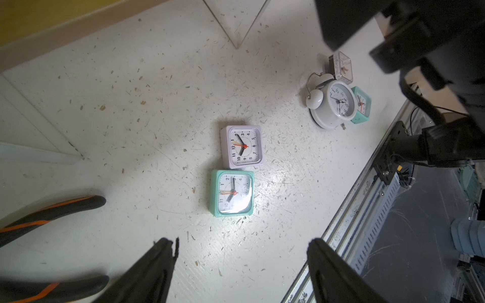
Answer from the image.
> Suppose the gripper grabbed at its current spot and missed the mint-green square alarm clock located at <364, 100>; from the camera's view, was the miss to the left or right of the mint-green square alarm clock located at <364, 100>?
Left.
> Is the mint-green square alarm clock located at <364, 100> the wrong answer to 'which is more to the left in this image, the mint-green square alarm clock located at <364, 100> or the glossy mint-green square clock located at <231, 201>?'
Yes.
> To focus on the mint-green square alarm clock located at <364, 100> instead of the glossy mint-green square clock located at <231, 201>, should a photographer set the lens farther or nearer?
Farther.
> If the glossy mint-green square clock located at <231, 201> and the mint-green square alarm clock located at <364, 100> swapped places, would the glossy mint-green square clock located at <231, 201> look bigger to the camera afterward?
No.
